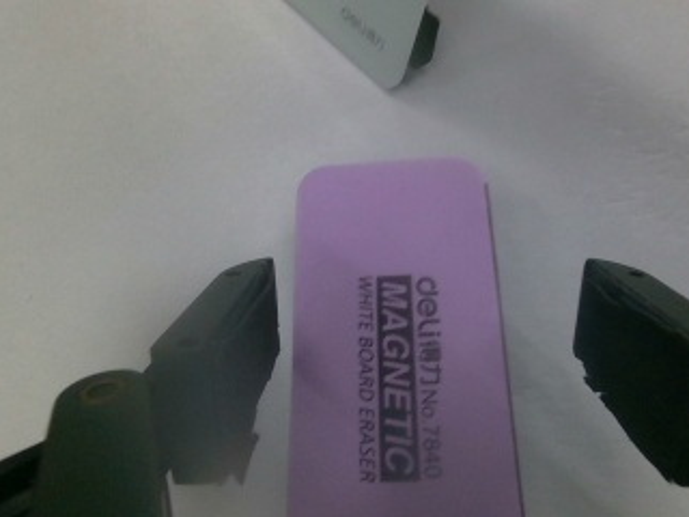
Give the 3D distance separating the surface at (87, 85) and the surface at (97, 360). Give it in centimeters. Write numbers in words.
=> Eleven centimetres.
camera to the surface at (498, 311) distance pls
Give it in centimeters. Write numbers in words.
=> Eleven centimetres.
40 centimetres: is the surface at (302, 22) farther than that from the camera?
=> Nope.
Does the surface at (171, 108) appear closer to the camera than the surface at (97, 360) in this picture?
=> Nope.
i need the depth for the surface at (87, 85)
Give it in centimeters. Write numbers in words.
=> Nineteen centimetres.
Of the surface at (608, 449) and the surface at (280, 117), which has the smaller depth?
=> The surface at (608, 449).
